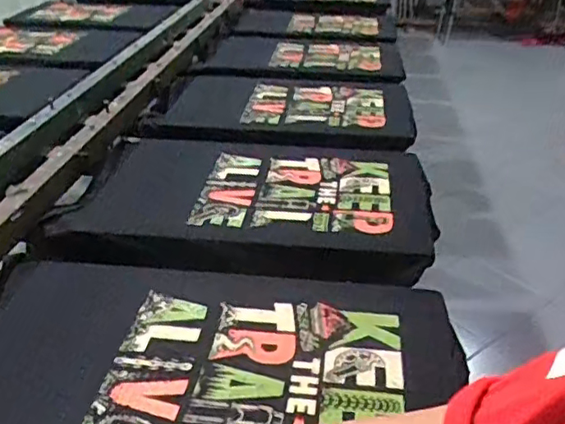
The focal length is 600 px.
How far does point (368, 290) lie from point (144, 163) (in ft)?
2.033

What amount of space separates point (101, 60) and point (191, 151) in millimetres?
608

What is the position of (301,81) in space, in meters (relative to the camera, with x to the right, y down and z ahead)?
(0.050, -0.338, 1.567)

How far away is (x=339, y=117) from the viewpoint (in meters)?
1.433

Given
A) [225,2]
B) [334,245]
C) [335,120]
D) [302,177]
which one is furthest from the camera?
[225,2]

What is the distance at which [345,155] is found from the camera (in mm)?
1236

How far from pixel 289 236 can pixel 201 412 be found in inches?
15.29

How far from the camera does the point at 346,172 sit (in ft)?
3.833

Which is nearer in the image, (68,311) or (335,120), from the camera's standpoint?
(68,311)

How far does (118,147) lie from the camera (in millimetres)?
1360

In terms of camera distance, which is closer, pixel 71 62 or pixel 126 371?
pixel 126 371

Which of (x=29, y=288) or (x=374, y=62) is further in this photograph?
(x=374, y=62)

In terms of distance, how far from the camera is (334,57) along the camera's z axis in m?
1.740

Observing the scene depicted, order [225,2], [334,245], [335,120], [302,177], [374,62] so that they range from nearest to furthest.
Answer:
[334,245], [302,177], [335,120], [374,62], [225,2]

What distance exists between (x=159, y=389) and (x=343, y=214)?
469mm

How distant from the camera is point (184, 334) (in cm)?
77.6

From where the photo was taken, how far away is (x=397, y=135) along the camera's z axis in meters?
1.327

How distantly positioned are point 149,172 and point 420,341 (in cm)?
67.1

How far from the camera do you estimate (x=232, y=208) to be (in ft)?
3.459

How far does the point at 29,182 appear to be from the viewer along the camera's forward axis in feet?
3.338

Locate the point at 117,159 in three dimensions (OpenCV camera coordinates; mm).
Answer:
(-357, -115, 1308)

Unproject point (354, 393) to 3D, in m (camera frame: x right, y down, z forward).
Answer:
(0.082, 0.207, 0.689)

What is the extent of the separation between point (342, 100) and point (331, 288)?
755 millimetres
